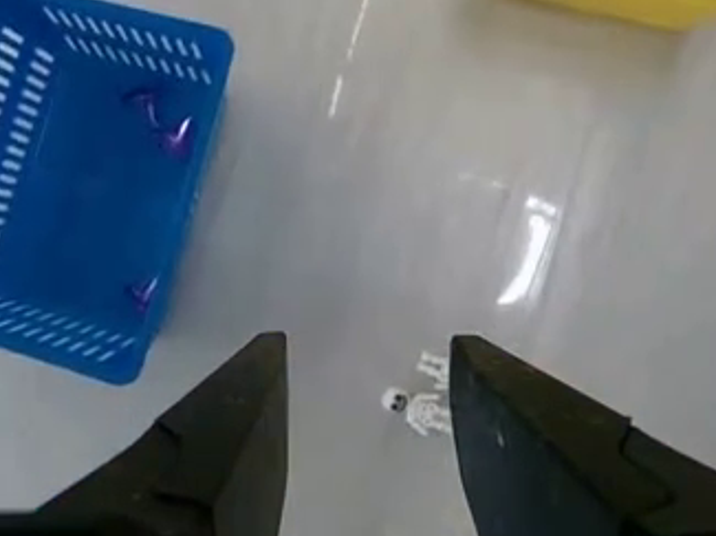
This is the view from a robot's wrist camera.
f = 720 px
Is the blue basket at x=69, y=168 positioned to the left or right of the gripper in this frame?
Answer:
Left.
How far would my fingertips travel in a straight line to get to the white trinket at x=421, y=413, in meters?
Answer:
approx 0.231 meters
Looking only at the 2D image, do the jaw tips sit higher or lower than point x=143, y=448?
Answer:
The jaw tips are higher in the 2D image.
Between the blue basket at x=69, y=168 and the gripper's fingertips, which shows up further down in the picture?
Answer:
In the picture, the gripper's fingertips appear further down.
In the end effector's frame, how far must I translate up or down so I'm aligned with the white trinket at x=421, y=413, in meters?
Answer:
You'd move 0.131 meters down.
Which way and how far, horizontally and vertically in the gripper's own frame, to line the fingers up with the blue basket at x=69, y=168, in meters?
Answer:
It's 0.129 meters left and 0.032 meters down.
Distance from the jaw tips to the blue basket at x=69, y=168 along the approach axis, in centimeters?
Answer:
About 24.8 centimeters, forward only.
